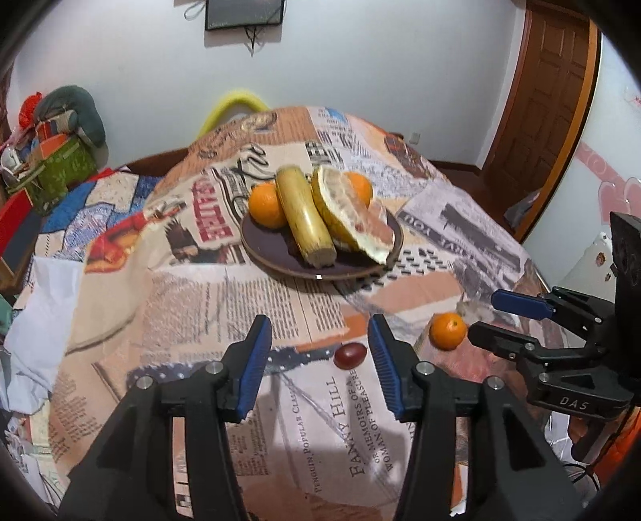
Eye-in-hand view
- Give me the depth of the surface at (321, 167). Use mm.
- Estimated at 237 mm.
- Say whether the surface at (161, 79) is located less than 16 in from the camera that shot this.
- no
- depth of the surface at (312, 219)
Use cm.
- Roughly 23.3 cm from the viewpoint.
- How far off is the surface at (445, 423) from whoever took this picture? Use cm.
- I'd say 5.0 cm.
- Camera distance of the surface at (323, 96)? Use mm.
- That's 1254 mm.
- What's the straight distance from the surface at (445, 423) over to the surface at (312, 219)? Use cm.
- Just about 20.5 cm.
